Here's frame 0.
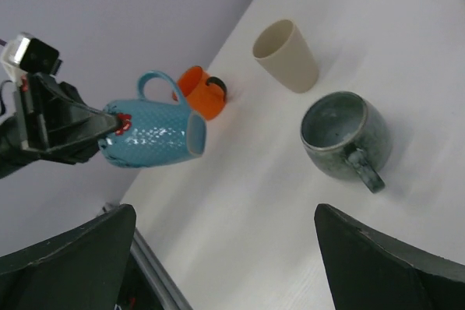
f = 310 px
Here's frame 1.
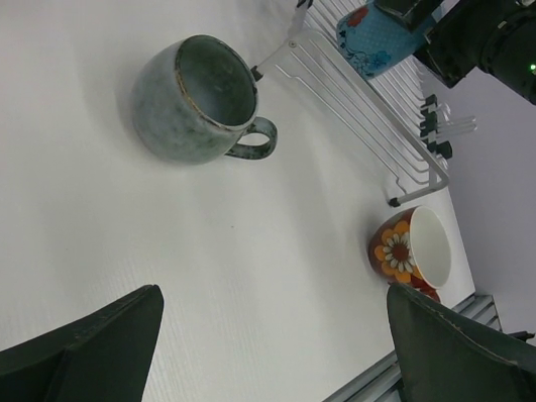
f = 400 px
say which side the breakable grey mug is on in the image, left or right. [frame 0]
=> Right.
